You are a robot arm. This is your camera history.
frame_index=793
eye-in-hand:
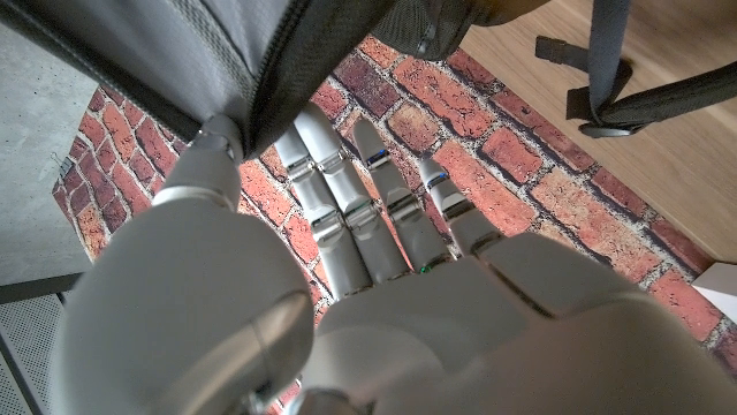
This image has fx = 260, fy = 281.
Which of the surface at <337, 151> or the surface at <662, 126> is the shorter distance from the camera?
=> the surface at <337, 151>
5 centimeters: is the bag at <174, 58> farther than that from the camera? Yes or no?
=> yes
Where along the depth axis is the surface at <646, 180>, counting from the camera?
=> about 34.7 centimeters
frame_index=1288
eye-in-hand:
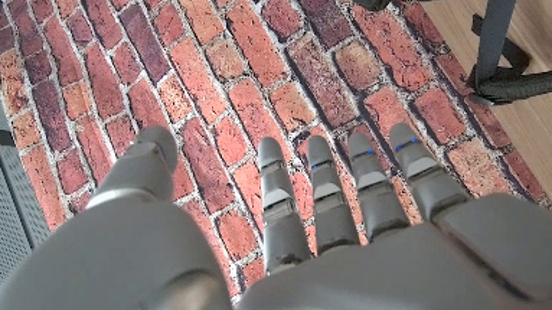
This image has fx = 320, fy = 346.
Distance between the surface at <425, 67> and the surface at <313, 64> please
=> about 19.8 centimeters
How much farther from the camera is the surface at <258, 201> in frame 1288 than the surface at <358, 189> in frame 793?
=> 47.8 centimeters
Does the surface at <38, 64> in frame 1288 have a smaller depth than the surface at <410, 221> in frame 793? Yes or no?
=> no
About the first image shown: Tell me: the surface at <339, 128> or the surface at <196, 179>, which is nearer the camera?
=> the surface at <196, 179>
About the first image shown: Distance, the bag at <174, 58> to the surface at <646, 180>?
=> about 51.8 centimeters
